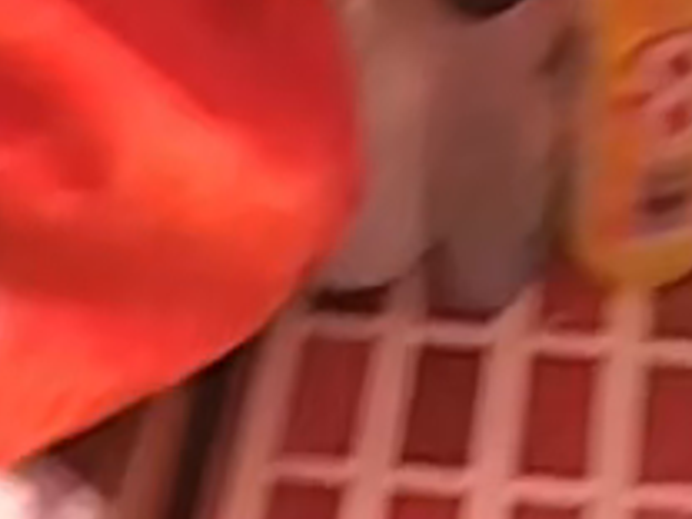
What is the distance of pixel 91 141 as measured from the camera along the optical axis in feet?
1.776

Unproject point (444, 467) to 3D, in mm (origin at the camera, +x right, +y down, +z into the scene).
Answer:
(32, 68, 676)

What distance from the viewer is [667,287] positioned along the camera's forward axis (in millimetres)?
715

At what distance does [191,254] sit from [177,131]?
3.5 centimetres

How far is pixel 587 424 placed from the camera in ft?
2.236

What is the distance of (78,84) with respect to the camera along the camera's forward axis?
53.6 centimetres

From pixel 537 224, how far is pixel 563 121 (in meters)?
0.057

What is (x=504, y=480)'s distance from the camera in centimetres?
67.0

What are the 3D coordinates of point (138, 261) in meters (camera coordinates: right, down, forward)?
(-0.055, 0.000, 0.554)

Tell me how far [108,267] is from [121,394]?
0.165ft

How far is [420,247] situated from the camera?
707 millimetres

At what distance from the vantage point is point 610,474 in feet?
2.190

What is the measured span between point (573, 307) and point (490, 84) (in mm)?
92

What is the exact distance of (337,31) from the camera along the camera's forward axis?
0.638 m

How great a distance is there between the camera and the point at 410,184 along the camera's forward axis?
69.2 centimetres

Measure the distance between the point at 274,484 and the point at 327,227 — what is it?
0.092 m

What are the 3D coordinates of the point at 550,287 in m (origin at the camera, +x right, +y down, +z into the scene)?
(0.071, 0.010, 0.716)
